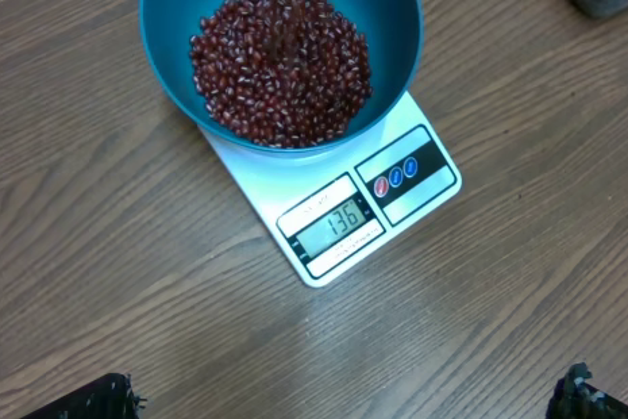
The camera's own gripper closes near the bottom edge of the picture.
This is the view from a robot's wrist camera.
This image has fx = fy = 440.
Question: Measure the sideways offset of the blue bowl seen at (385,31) from the jaws. Give it in cm.
Answer: right: 2.5

Question: What distance separates the blue bowl from the camera? Give it in cm. Just the number.
Answer: 30.9

Question: distance from fingertips to the white scale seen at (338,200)? Give it in cm. Just the number.
Answer: 24.8

